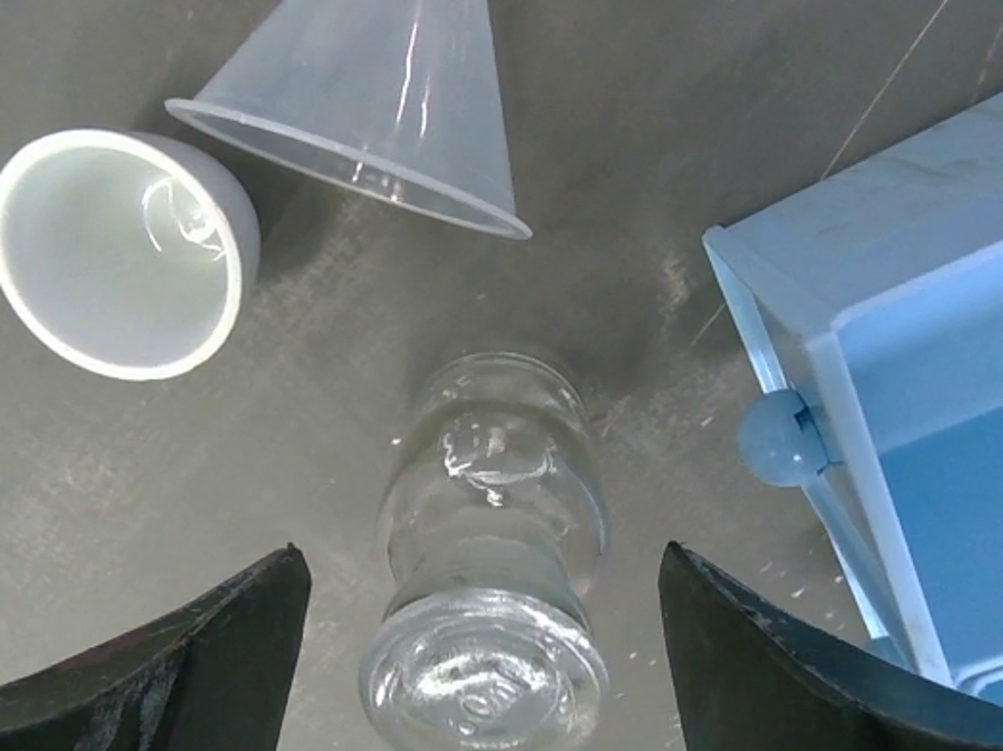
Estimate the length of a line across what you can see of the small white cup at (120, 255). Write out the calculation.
Actual span ≈ 4.5 cm
Edge pixels: (109, 376), (133, 135)
Span in the image = √((133 − 109)² + (376 − 135)²) = 242 px
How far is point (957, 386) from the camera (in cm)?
17.9
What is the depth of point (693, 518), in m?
0.20
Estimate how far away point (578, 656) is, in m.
0.11
